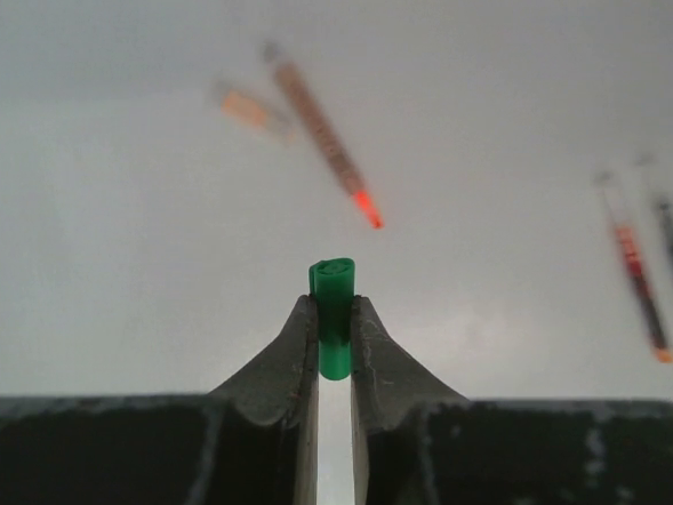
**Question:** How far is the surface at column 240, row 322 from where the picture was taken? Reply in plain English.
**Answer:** From the lens, the surface at column 240, row 322 is about 28.0 cm away.

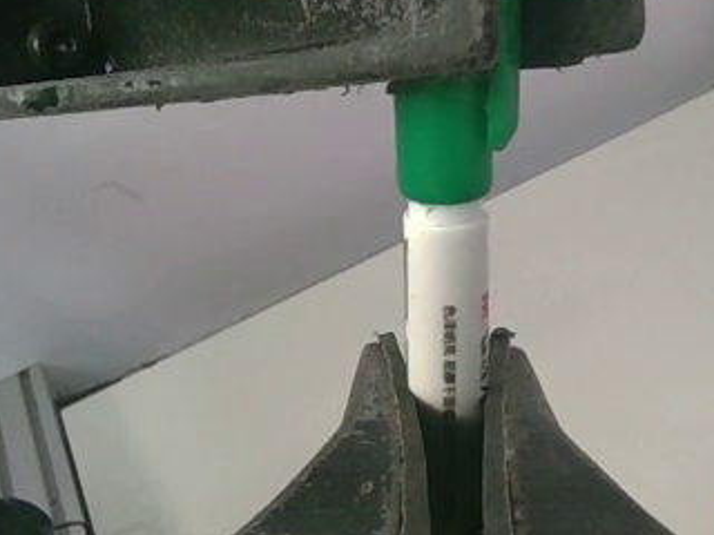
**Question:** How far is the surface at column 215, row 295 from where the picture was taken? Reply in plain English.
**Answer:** From the lens, the surface at column 215, row 295 is about 85.4 cm away.

